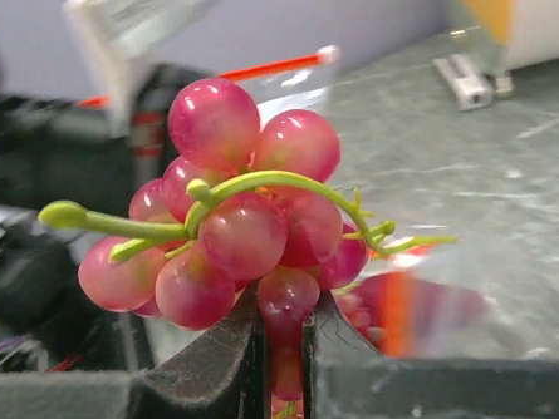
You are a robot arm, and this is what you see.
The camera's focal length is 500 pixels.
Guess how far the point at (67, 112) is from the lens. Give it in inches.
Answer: Around 9.2 in.
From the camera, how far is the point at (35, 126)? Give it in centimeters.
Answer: Estimated at 22.8 cm.
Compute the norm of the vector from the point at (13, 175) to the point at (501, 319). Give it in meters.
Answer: Looks like 0.389 m.
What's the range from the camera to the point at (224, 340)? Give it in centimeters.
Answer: 9.4 cm or so.
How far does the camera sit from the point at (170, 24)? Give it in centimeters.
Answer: 18.7 cm or so.
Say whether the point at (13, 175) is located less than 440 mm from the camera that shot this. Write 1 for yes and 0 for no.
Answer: 1
